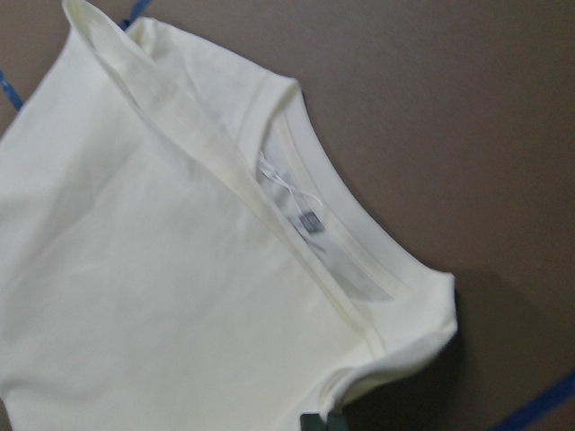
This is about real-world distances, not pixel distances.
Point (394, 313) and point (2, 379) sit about 33.9 centimeters from each other.
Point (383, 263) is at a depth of 26.2 centimeters.
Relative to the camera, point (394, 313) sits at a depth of 25.0 centimeters.
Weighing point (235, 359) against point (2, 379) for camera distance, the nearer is point (235, 359).
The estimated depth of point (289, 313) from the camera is 27.5 centimeters.
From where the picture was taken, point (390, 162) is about 26.8 centimeters away.
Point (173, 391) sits 29.9 centimeters from the camera.
